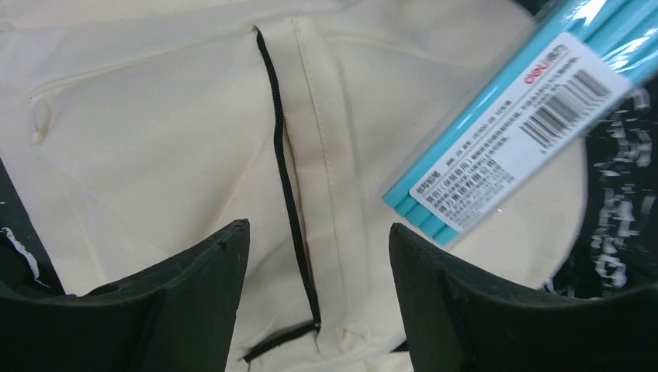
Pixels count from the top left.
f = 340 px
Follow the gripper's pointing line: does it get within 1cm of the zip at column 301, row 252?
nope
